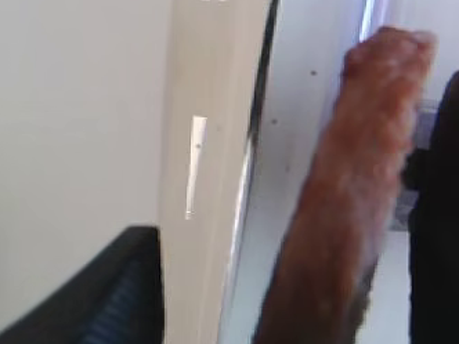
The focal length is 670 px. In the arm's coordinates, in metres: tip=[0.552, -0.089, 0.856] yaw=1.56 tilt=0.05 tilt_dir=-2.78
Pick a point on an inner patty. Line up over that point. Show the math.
Inner patty: at (326, 264)
Going straight down, the gripper lands at: (286, 269)
Offset right in the image ≈ 0.006 m
Offset up in the image ≈ 0.015 m
Image right, in the arm's axes = (cos(yaw), sin(yaw)) = (cos(1.56), sin(1.56)) = (0.011, 1.000)
Image up, in the arm's axes = (-sin(yaw), cos(yaw)) = (-1.000, 0.011)
Move = offset right × image right + offset up × image up = 0.006 × (0.011, 1.000) + 0.015 × (-1.000, 0.011) = (-0.015, 0.006) m
Target = tip + move = (0.552, -0.089) + (-0.015, 0.006) = (0.537, -0.083) m
Length of the move = √((-0.015)² + 0.006²) = 0.016 m
Already lined up (within 0.02 m)? 0.016 < 0.02, so yes
